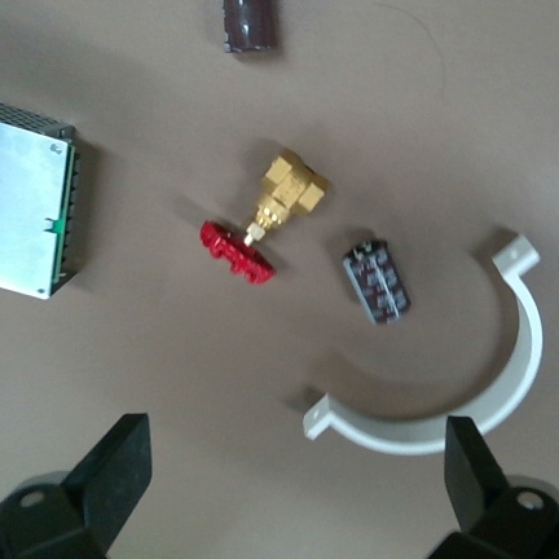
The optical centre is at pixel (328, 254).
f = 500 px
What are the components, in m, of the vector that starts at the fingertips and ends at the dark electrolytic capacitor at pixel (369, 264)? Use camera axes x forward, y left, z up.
(0.137, -0.035, 0.056)
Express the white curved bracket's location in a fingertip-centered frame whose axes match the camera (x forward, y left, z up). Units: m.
(0.198, -0.077, -0.070)
